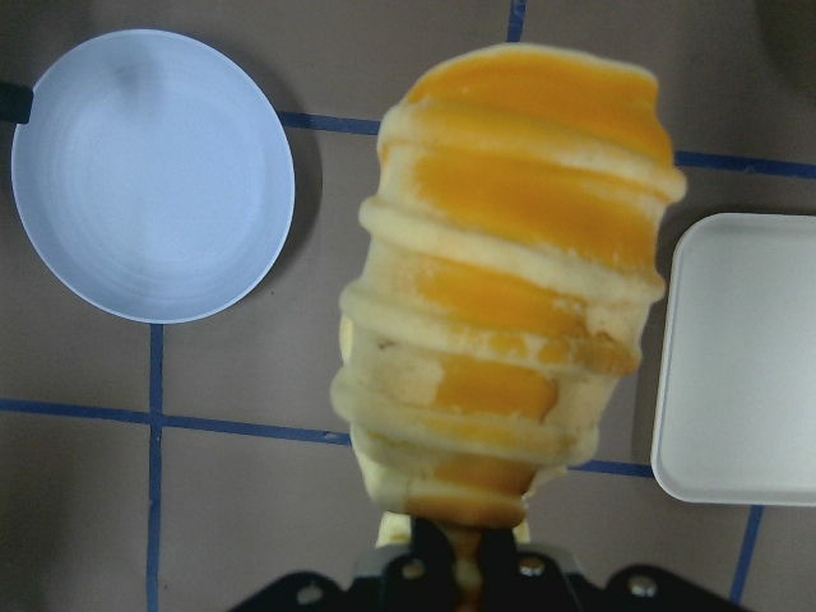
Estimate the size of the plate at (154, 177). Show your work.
True size ≈ 19.9 cm
Edge pixels: (47, 71), (258, 282)
Size in pixels = √((258 - 47)² + (282 - 71)²) = 298 px
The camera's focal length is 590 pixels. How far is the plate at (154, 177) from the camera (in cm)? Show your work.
Distance = focal length × true size / size in pixels = 590 × 19.9 / 298 = 39.4 cm
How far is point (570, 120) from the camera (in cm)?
10.8
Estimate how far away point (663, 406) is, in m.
0.45
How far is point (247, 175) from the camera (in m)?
0.43
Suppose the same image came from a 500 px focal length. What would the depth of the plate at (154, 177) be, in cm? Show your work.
Distance = focal length × true size / size in pixels = 500 × 19.9 / 298 = 33.4 cm
